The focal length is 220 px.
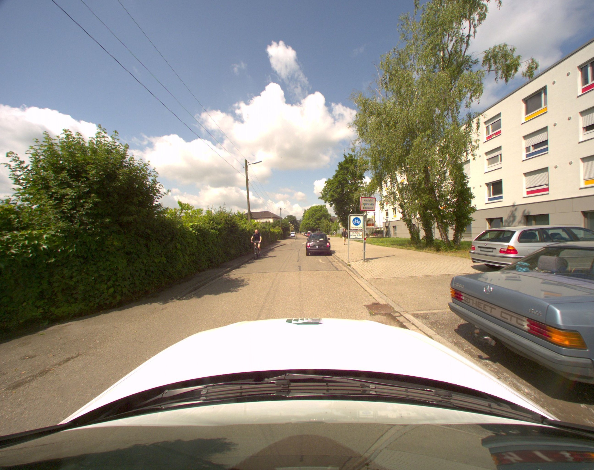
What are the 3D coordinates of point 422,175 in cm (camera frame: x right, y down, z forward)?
(555, -260, 1017)

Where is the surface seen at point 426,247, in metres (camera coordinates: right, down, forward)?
(7.69, 0.86, 13.67)

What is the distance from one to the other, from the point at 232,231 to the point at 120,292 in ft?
28.0

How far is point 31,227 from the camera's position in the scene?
13.4 feet

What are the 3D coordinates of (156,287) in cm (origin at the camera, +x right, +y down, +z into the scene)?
(-406, 149, 625)

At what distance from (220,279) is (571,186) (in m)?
21.5

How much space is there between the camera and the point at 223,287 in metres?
6.46

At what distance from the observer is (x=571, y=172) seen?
14142 mm

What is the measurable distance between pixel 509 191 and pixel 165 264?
24667mm

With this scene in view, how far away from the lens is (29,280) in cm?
391

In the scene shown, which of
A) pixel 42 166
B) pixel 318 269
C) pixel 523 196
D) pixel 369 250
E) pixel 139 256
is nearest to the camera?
pixel 42 166

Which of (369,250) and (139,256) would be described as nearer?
(139,256)

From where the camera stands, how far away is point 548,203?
1548 cm

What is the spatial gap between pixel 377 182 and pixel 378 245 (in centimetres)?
566

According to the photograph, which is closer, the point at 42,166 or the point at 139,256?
the point at 42,166

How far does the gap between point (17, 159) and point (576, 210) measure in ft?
80.2

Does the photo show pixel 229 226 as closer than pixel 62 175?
No

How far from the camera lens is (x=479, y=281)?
2.56 meters

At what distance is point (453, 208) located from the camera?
40.8 ft

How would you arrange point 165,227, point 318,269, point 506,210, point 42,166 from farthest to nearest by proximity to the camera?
point 506,210 > point 318,269 > point 165,227 > point 42,166

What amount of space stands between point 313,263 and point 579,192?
17.4 meters

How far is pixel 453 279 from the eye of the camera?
303 cm

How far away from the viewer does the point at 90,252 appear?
447 cm
